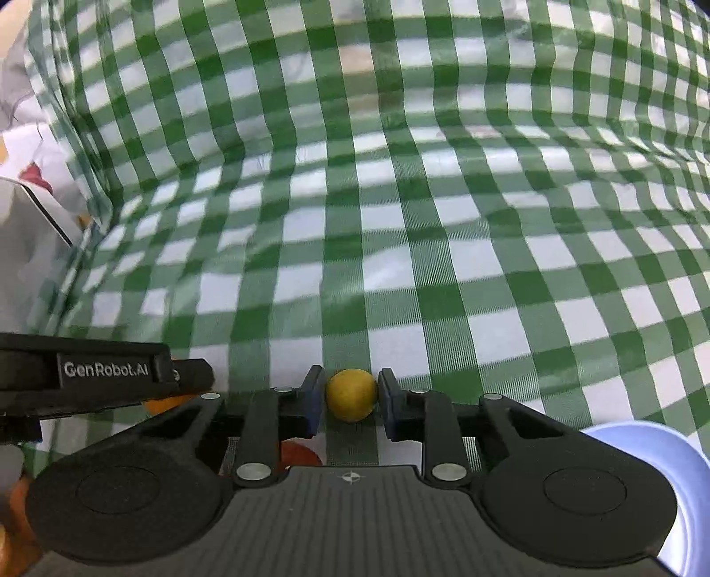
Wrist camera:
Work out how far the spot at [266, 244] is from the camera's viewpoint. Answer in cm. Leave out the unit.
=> 25.2
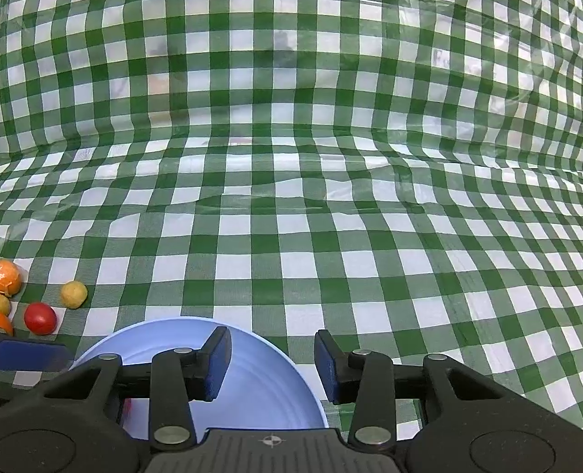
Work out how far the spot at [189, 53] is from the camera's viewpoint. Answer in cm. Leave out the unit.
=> 42.2
